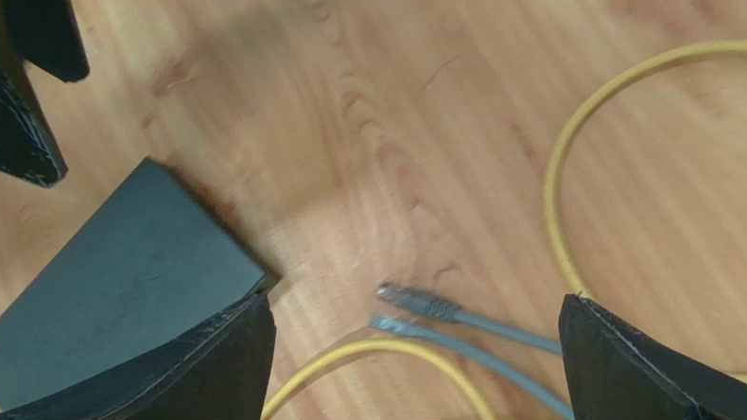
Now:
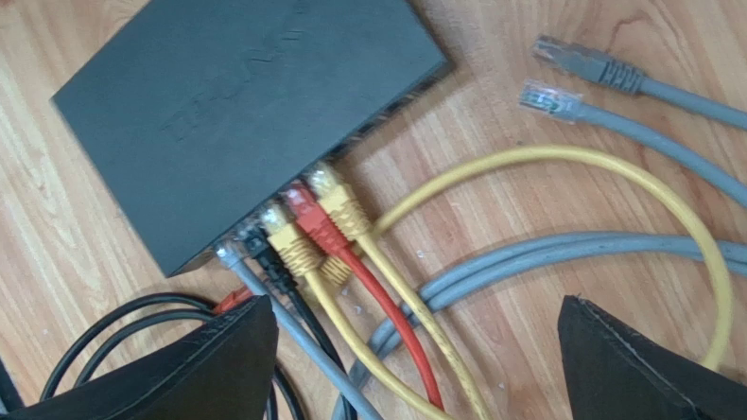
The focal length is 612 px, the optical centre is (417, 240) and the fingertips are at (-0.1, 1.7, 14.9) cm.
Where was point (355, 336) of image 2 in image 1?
out of view
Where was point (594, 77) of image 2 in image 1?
[421, 311]
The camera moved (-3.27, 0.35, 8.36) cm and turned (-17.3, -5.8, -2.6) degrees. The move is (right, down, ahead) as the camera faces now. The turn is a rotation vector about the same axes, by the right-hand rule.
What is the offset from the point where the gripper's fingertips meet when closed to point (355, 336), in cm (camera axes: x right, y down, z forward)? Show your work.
Same point in image 1: out of view, so can't triangulate
Estimated depth ≈ 27.5 cm
Right of the camera = (x - centre x) · depth / focal length = (355 - 417) · 27.5 / 612 = -2.8 cm
Down from the camera = (y - centre y) · depth / focal length = (336 - 240) · 27.5 / 612 = 4.3 cm
Offset = (right, down, depth) - fingertips = (-2.8, 4.3, 27.5) - (-0.1, 1.7, 14.9) = (-2.7, 2.6, 12.6) cm
Is that point where the fingertips would close? no
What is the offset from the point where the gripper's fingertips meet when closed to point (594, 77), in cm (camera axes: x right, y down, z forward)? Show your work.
Same point in image 1: (421, 311)
Lens distortion: small
Corrected for the turn = (421, 311) rotated by (17.3, 5.8, 2.6) degrees = (485, 126)
Disparity in x = 485 - 594 = -109 px
Pixels from centre = 485 - 417 = 68 px
Depth = (focal length · move right - pixels from centre · move ahead) / disparity = (612 · (-3.27) - 68 · 8.36) / (-109) = (-2001.24 - 568.48) / (-109) = -2569.72 / (-109) = 23.6 cm
Right of the camera = (x - centre x) · depth / focal length = (594 - 417) · 23.6 / 612 = 6.8 cm
Down from the camera = (y - centre y) · depth / focal length = (77 - 240) · 23.6 / 612 = -6.3 cm
Offset = (right, down, depth) - fingertips = (6.8, -6.3, 23.6) - (-0.1, 1.7, 14.9) = (6.9, -8.0, 8.7) cm
Is that point where the fingertips would close? no
